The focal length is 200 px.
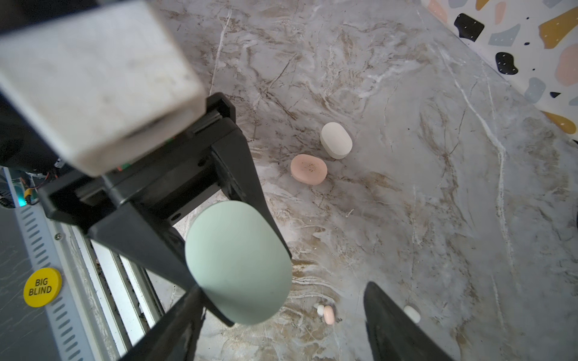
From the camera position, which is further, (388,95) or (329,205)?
(388,95)

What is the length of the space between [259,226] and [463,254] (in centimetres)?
36.5

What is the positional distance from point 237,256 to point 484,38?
60.5cm

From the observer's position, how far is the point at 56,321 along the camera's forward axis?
29.2 cm

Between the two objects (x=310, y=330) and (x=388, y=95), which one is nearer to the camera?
(x=310, y=330)

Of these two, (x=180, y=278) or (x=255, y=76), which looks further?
(x=255, y=76)

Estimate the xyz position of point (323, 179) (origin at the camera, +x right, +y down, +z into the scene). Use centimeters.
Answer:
(6.5, 0.2, 34.3)

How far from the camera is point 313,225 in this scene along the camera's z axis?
32.4 centimetres

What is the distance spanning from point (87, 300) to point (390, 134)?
0.544 meters

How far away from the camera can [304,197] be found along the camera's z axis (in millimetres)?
336

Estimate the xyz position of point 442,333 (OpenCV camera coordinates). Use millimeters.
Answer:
(223, 204, 285)

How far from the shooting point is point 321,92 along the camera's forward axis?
385 mm

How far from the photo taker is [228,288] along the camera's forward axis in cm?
9.6

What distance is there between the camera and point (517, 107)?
1.222 ft

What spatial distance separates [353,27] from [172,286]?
0.562m

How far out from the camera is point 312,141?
0.361 m

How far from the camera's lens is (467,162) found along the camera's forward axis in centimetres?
34.7
